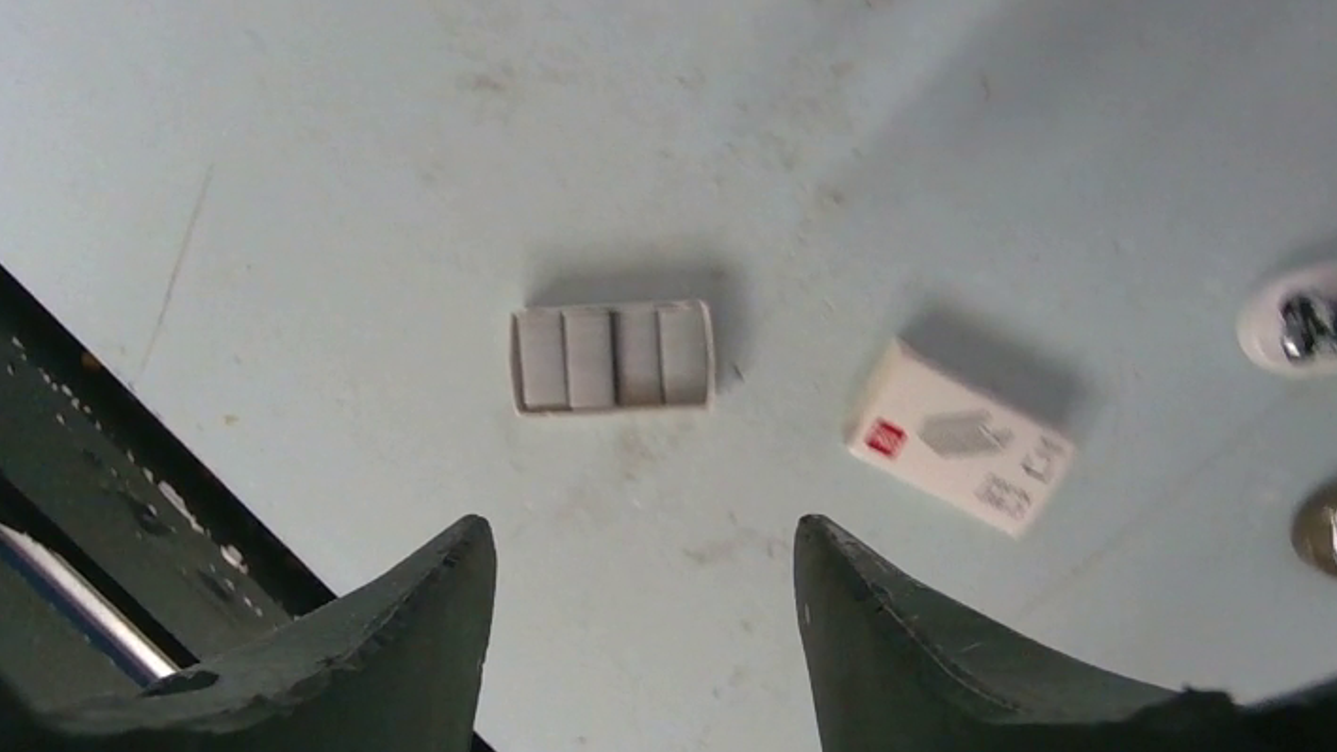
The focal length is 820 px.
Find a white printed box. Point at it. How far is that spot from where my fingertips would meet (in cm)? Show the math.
Where the fingertips would meet: at (640, 532), depth ≈ 14.9 cm
White printed box: at (934, 432), depth ≈ 21.5 cm
Ahead = object depth - fingertip depth = 21.5 - 14.9 = 6.6 cm
Right of the fingertips ≈ 7.8 cm
Down from the fingertips ≈ -1.9 cm
Distance = sqrt(ahead^2 + right^2 + down^2) = sqrt(6.6^2 + 7.8^2 + (-1.9)^2) = 10.4 cm
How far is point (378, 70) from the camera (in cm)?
22.5
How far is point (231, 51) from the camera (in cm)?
22.7
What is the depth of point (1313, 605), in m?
0.232
